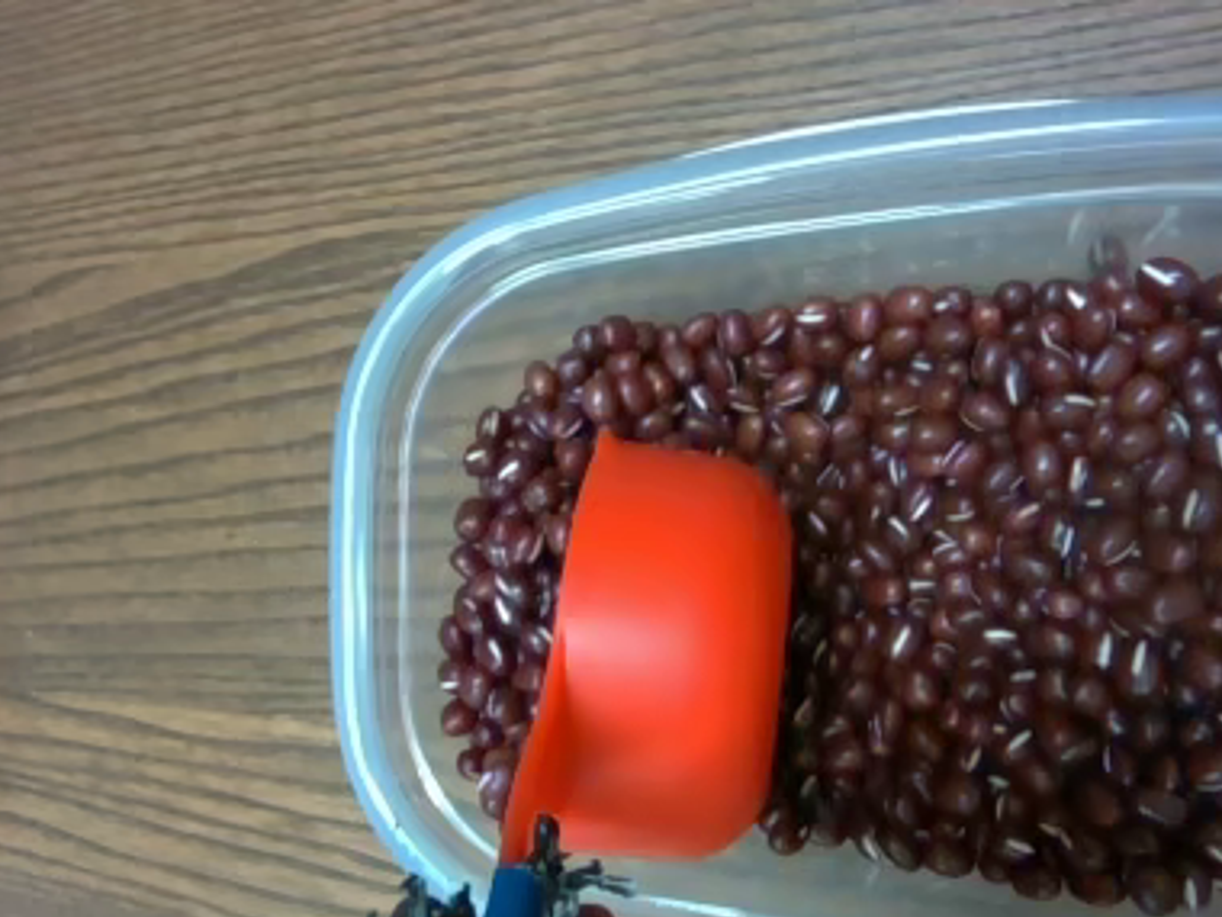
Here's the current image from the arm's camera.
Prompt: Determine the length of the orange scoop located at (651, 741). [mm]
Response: 57 mm.

